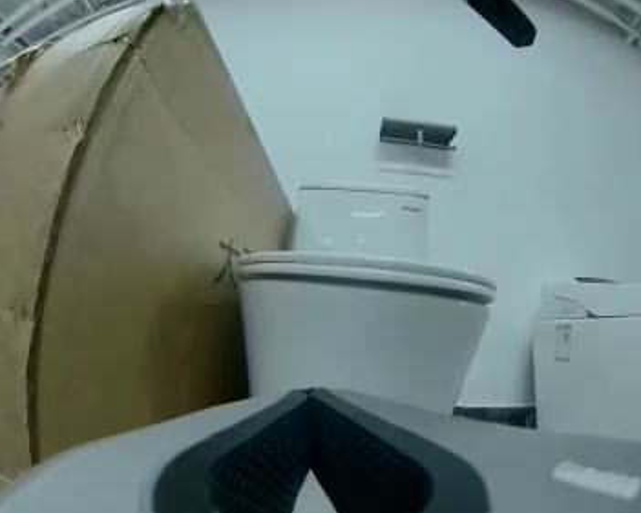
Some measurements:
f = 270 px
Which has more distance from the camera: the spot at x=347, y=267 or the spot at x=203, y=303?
spot at x=203, y=303
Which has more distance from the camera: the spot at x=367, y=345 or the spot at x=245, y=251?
spot at x=245, y=251
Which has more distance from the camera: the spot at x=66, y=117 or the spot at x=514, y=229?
spot at x=514, y=229
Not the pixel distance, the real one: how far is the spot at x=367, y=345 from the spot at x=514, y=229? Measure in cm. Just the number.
102.0
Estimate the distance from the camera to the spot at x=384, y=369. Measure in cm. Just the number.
26.4
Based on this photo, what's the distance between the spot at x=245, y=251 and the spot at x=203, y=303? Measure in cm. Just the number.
16.5
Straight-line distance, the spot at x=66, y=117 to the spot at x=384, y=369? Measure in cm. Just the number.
35.6
